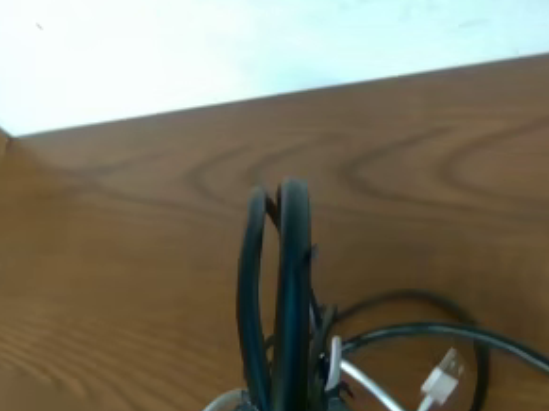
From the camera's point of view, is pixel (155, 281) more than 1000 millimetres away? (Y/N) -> N.
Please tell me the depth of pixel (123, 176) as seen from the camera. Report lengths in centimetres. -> That's 75.3 centimetres.
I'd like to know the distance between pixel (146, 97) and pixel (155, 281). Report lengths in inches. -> The distance is about 10.6 inches.
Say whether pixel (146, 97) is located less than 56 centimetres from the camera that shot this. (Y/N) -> N.
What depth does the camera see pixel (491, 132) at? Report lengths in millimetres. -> Roughly 470 millimetres from the viewpoint.
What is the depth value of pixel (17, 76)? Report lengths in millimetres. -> It's about 844 millimetres away.
